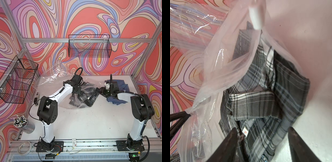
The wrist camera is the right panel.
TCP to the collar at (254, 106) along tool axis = 65 millimetres
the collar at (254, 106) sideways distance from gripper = Left by 17 millimetres
